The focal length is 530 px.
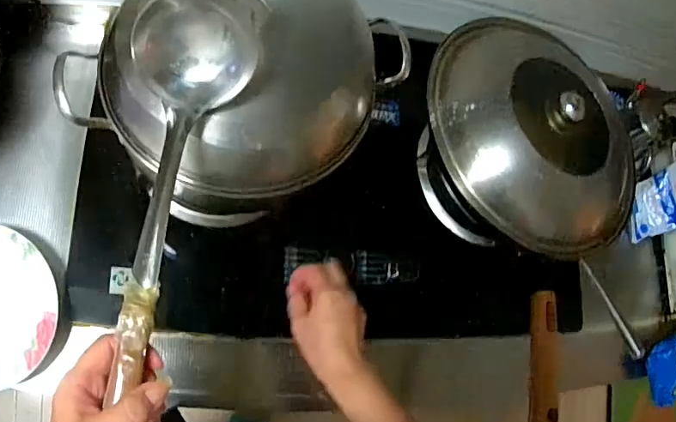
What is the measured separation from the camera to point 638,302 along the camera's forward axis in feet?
2.777

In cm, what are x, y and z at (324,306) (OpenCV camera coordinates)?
(-1.2, 9.5, 52.1)

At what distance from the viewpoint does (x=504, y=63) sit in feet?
2.001

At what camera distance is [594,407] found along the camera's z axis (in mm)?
1474

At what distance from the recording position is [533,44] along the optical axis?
2.116ft

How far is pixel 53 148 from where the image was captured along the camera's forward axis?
24.23 inches

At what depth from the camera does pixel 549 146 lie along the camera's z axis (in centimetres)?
57.3

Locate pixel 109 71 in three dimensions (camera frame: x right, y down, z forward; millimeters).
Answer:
(-204, -126, 431)

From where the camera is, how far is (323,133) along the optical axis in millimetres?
478

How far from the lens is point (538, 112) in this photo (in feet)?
1.921

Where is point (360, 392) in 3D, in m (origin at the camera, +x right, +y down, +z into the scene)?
(0.025, 0.171, 0.479)

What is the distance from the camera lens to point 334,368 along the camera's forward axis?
0.491 metres
